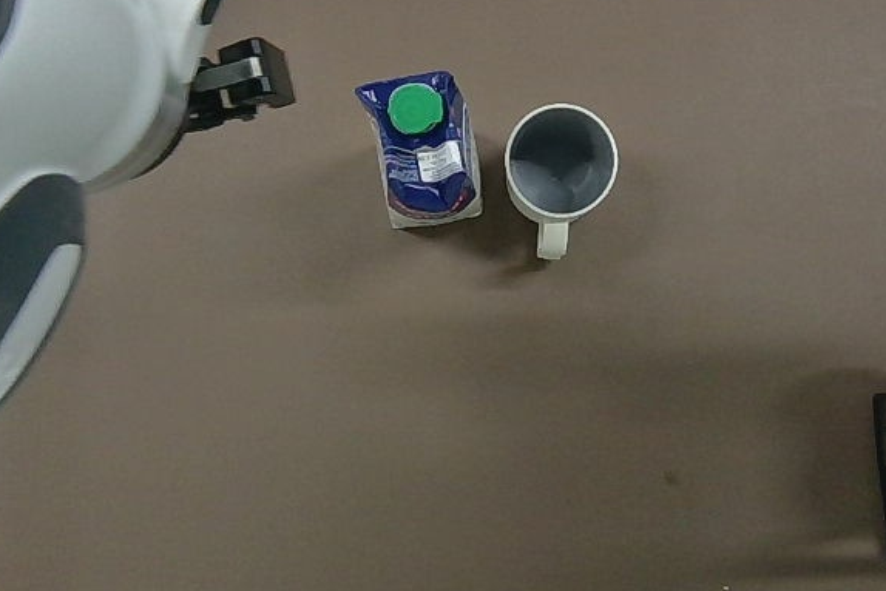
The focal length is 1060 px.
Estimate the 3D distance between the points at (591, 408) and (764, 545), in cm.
17.1
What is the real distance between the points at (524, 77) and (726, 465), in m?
0.352
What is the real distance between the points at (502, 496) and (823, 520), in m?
0.253
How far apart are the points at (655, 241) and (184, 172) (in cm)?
38.5
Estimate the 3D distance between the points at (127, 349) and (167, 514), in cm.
13.4
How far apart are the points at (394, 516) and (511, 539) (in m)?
0.094
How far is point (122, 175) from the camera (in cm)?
39.3
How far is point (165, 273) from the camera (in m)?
0.849
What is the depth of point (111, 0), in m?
0.300
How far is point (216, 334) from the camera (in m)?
0.848
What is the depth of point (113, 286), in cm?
85.0
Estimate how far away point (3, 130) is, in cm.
26.1
